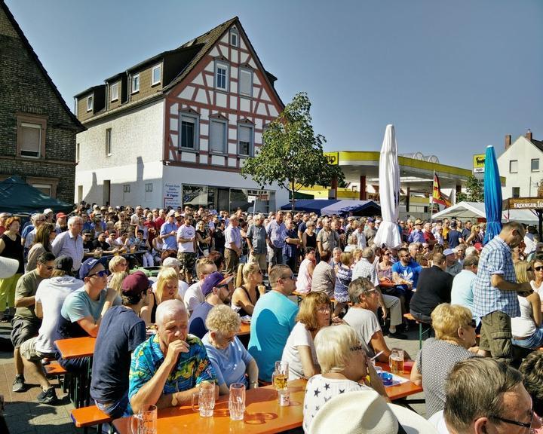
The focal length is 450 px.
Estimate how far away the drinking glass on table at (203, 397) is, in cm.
293.9
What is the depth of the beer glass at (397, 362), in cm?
404.7
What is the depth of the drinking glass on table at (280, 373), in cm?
340.6
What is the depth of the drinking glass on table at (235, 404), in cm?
292.2
